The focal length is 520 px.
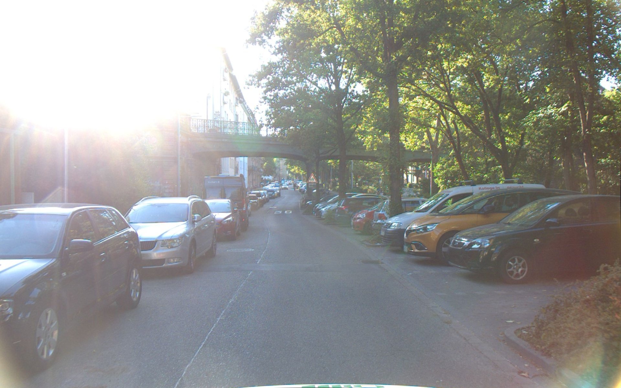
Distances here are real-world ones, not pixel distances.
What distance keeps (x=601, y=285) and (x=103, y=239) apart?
540cm

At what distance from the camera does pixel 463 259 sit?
31.2 feet

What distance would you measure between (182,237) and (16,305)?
18.9ft

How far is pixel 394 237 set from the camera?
14.3 meters

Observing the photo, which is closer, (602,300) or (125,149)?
(602,300)

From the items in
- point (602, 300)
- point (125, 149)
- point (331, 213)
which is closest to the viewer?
point (602, 300)

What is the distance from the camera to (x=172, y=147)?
3899 cm

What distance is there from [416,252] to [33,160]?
1430cm

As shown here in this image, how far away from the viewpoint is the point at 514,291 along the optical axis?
8324 millimetres

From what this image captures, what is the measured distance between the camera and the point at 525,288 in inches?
339

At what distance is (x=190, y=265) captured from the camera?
1032 cm

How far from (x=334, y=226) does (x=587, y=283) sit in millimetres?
22488

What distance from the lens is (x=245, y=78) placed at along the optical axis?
25.6 m

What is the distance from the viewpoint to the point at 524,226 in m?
9.31

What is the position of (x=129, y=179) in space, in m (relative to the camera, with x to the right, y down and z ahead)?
(-7.68, -0.46, 21.53)

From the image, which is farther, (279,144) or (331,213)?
(279,144)

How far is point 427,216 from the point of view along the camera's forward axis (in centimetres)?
1223

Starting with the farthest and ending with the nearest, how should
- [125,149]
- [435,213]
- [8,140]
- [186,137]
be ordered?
1. [186,137]
2. [125,149]
3. [8,140]
4. [435,213]

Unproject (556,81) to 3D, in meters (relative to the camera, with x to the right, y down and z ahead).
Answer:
(7.87, -3.41, 17.08)

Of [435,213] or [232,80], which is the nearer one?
[435,213]

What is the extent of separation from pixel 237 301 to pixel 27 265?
333 centimetres

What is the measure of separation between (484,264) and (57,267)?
6773mm

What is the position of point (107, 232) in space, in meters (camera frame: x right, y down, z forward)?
(-2.59, 0.49, 6.49)
